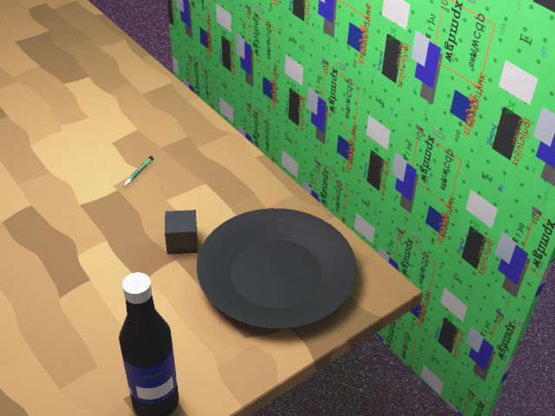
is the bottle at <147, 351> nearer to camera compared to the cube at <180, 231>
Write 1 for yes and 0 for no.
1
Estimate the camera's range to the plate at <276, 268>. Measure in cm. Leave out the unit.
114.3
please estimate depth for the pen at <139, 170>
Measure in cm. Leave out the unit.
129.0
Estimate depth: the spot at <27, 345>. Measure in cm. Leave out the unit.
103.7
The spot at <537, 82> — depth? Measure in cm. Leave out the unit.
122.3
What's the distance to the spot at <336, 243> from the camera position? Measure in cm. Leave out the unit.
116.3
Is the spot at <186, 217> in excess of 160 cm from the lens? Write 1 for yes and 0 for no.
0
